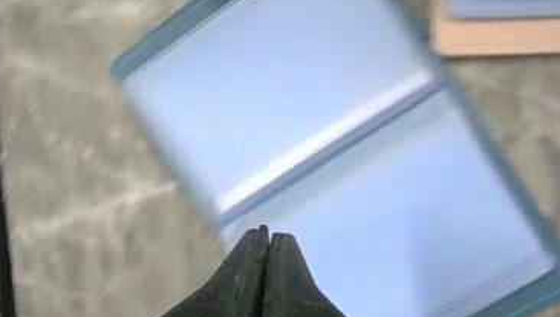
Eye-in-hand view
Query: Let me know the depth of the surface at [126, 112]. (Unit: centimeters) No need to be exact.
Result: Maybe 26 cm.
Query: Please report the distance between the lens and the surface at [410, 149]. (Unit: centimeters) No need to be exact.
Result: It's roughly 22 cm from the lens.
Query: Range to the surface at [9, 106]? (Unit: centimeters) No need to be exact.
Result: 27 cm.
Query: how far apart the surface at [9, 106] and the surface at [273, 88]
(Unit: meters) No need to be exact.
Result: roughly 0.11 m
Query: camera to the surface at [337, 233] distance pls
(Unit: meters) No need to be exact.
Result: It's about 0.23 m away.
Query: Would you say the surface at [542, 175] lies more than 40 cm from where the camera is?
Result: No
